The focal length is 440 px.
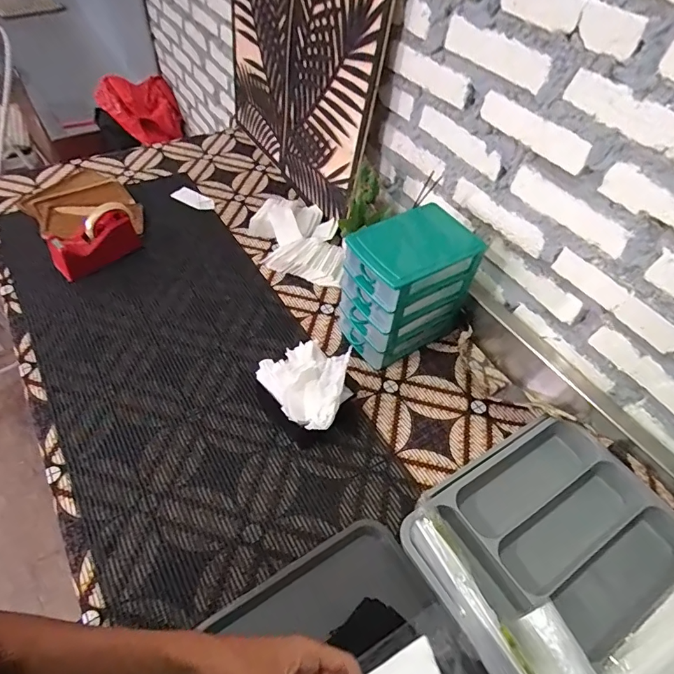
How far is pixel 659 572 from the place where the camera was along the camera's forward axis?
0.59 meters

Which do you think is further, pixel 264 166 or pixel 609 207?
pixel 264 166

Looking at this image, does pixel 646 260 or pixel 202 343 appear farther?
pixel 202 343

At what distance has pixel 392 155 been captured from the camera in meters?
0.91

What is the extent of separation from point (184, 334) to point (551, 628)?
27.72 inches

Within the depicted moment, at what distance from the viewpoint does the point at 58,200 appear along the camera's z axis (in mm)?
1019

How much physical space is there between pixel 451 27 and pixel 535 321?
18.63 inches

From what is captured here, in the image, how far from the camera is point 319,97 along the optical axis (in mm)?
975

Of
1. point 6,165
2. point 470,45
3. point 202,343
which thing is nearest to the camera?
point 470,45

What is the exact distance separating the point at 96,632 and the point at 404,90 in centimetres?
88.8

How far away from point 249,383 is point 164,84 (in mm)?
1926

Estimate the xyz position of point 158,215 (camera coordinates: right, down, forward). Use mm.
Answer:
(-442, -299, 1082)

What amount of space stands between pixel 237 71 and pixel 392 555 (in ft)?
4.25

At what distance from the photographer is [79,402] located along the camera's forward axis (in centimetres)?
69.1

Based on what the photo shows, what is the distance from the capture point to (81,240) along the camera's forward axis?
0.88 m

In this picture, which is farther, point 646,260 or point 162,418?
point 162,418

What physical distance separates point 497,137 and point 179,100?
1891 mm

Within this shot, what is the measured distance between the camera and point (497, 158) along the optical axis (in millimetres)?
695

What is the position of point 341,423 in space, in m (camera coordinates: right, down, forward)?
(0.007, 0.145, 0.716)

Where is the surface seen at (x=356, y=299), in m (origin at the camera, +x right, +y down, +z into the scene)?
(0.033, -0.063, 0.749)

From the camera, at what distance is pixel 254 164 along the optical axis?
48.66 inches

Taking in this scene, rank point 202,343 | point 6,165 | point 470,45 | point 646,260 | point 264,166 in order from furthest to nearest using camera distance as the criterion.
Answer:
point 6,165, point 264,166, point 202,343, point 470,45, point 646,260

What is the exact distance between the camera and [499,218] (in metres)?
0.72
